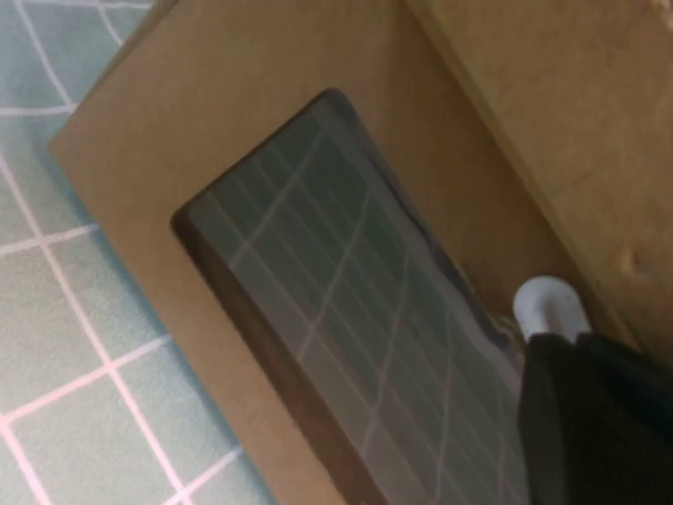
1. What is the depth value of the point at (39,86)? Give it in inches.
That's 10.0 inches.
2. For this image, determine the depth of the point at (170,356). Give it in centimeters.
The depth is 24.0 centimeters.
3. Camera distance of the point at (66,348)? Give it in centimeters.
21.6 centimeters from the camera.
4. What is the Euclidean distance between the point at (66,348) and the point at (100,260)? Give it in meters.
roughly 0.038 meters
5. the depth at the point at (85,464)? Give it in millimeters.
Somewhere near 202 millimeters.
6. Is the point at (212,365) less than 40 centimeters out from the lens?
Yes
